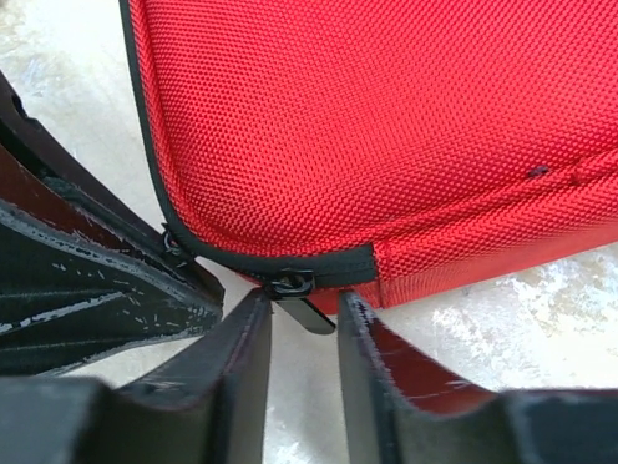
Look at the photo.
Checking the case at pixel x=399, y=82 against the spot at pixel x=319, y=384, the farther from the camera turns out to be the spot at pixel x=319, y=384.
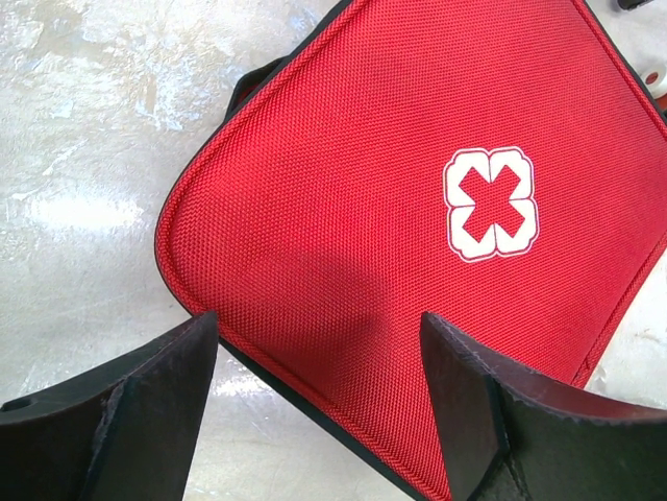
Checking the spot at pixel x=206, y=170 against the table at pixel x=83, y=282, the farther from the camera turns out to be the table at pixel x=83, y=282.
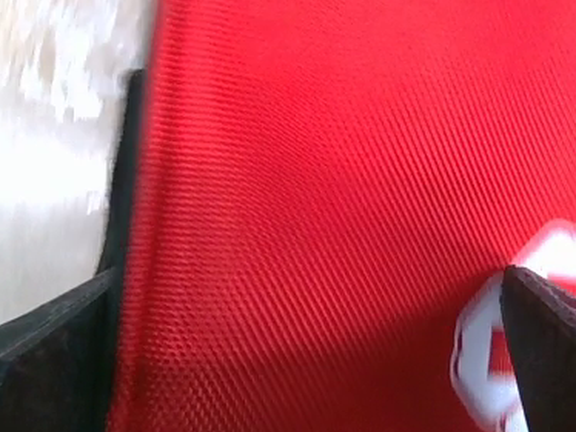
Checking the spot at pixel x=159, y=246 against the spot at pixel x=556, y=388, the farther from the camera turns out to be the spot at pixel x=159, y=246.
